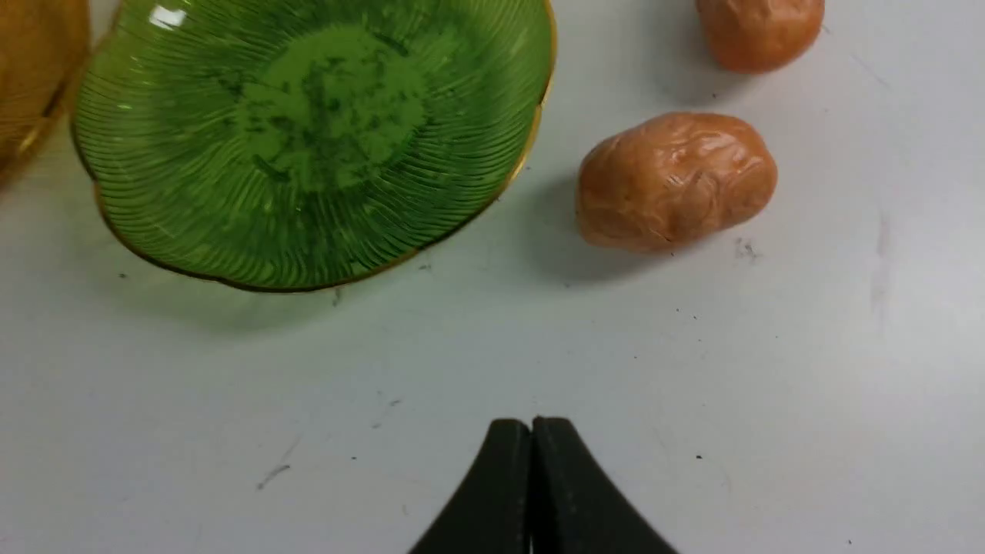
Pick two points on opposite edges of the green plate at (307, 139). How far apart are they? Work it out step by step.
Actual size ≈ 22.9 cm
Edge pixels: (74, 146), (532, 146)
Apparent size = 532 - 74 = 458 px
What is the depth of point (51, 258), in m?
0.380
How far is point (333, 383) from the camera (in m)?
0.347
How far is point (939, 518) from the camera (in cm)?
31.2
